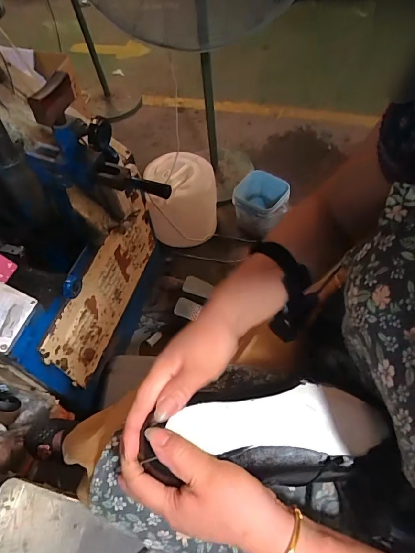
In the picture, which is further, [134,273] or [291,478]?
[134,273]

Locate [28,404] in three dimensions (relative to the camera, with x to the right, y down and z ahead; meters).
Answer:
(-0.485, 0.346, 0.989)

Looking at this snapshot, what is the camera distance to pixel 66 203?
85.2 cm

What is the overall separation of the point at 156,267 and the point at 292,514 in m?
1.320

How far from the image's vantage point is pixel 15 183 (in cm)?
77.2

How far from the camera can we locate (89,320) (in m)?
1.005

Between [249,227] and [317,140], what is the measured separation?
0.745 metres

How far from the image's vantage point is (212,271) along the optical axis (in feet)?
5.388

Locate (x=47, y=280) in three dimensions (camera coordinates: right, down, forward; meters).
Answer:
(-0.390, 0.010, 0.879)

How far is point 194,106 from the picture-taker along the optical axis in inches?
94.99

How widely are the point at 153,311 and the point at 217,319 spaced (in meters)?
1.150

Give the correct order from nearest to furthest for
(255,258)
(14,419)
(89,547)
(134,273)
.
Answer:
(255,258) → (89,547) → (14,419) → (134,273)

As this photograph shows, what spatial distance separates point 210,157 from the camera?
204.0cm

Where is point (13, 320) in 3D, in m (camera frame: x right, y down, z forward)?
(-0.413, 0.094, 0.771)

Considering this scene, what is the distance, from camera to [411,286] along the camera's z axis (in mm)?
254

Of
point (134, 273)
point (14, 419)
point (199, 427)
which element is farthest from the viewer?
point (134, 273)

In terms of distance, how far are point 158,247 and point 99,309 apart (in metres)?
0.573

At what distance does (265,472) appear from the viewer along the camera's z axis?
331 millimetres

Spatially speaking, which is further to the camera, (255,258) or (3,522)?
(3,522)

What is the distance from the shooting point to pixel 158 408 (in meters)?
0.316

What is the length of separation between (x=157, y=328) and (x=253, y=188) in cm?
76.8

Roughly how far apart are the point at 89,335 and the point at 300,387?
77.8 cm

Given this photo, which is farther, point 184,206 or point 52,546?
point 184,206
